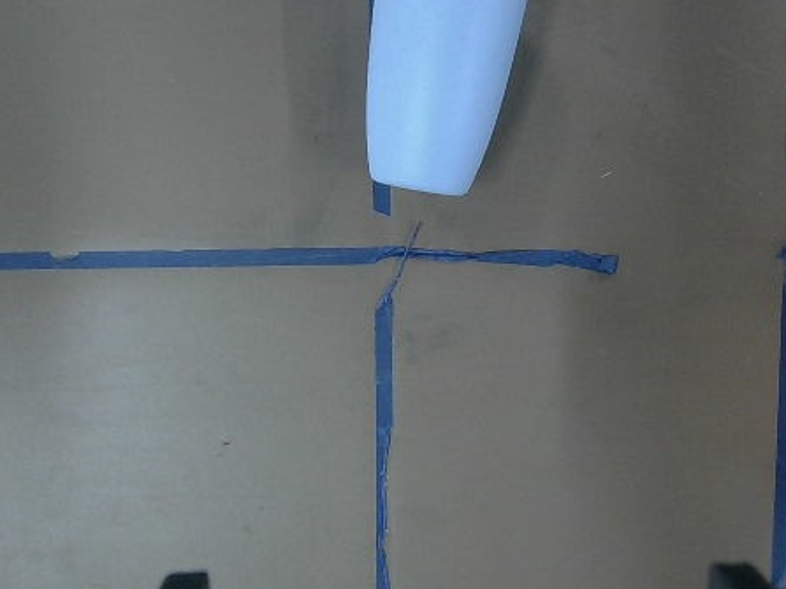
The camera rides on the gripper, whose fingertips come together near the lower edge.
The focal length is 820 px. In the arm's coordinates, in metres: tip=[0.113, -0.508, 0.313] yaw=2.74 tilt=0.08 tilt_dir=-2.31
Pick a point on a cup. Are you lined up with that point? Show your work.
Cup: at (447, 21)
Going straight down, the gripper lands at: (405, 379)
Gap right in the picture ≈ 0.022 m
Gap up in the picture ≈ 0.182 m
Picture right, in the arm's axes = (cos(yaw), sin(yaw)) = (cos(2.74), sin(2.74)) = (-0.920, 0.391)
Picture up, in the arm's axes = (-sin(yaw), cos(yaw)) = (-0.391, -0.920)
Move = gap right × picture right + gap up × picture up = 0.022 × (-0.920, 0.391) + 0.182 × (-0.391, -0.920) = (-0.091, -0.159) m
New position = tip + move = (0.113, -0.508) + (-0.091, -0.159) = (0.022, -0.667) m
Length of the move = √((-0.091)² + (-0.159)²) = 0.183 m
Lined up (within 0.02 m)? 0.183 ≥ 0.02, so no
